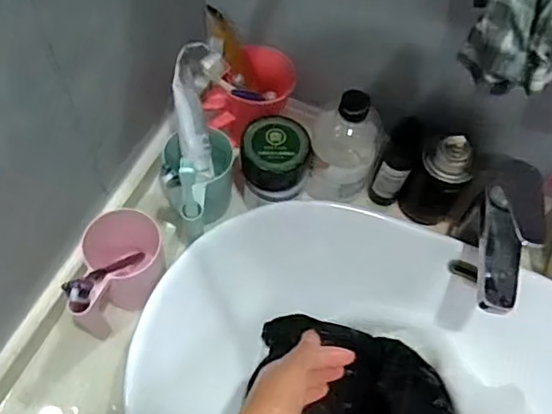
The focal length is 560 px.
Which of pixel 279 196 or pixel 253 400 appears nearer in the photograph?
pixel 253 400

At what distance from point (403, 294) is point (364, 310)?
50mm

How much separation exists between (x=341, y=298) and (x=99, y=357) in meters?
0.278

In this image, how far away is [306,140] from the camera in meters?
0.602

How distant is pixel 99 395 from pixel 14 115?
11.41 inches

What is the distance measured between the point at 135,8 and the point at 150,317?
297mm

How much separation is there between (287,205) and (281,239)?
1.57 inches

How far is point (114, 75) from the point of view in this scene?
1.794ft

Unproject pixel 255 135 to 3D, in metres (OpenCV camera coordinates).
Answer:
(-0.022, -0.077, 0.600)

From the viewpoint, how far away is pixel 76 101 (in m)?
0.502

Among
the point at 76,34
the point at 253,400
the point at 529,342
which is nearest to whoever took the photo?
the point at 253,400

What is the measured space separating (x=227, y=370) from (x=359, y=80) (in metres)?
0.354

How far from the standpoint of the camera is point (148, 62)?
593 millimetres

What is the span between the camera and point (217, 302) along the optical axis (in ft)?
2.007

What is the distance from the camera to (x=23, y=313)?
0.559 m

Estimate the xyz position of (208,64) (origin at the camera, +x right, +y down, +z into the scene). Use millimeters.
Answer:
(-67, -141, 553)

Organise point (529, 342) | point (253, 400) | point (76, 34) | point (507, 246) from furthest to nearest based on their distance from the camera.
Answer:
point (529, 342)
point (507, 246)
point (76, 34)
point (253, 400)

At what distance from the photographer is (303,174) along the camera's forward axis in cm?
62.1

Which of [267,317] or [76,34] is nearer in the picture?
[76,34]

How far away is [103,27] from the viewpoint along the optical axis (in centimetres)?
49.3

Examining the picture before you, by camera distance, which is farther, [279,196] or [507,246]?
[279,196]

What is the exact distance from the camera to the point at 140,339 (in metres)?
0.540

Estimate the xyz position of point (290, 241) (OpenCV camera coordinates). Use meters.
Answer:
(0.016, 0.039, 0.640)
